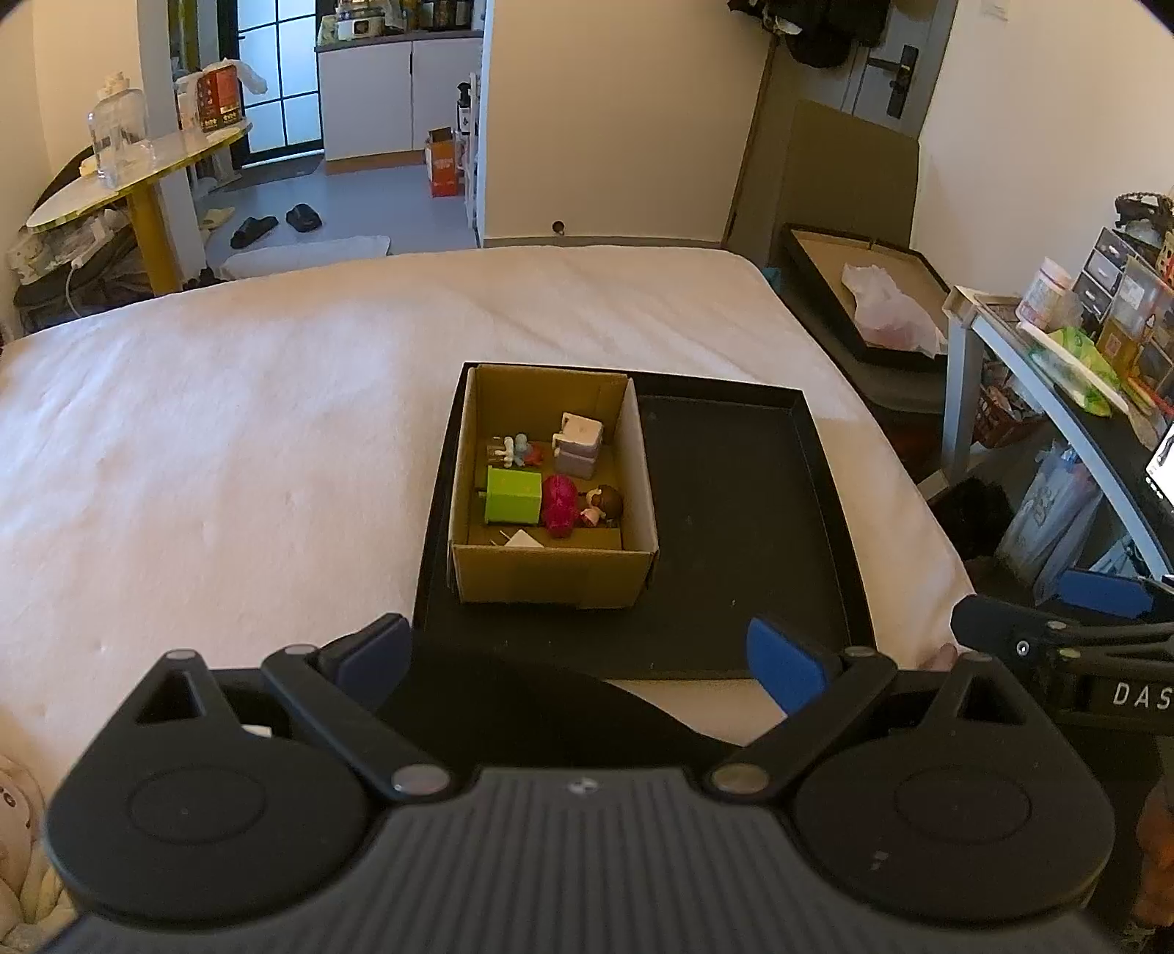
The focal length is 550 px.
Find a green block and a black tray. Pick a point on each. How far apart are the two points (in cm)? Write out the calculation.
Green block: at (511, 492), depth ≈ 44.5 cm
Black tray: at (764, 548), depth ≈ 49.4 cm
Gap in the image plane ≈ 23.5 cm
Depth gap = 49.4 - 44.5 = 4.9 cm
Distance = √(gap in the image plane² + depth gap²) = √(23.5² + 4.9²) = 24.0 cm
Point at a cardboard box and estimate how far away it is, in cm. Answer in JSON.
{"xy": [601, 568], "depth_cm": 37.9}
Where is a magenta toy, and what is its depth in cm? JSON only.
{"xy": [560, 494], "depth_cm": 46.7}
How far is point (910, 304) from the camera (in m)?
0.720
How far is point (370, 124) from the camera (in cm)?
207.5
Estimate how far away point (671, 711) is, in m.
0.388
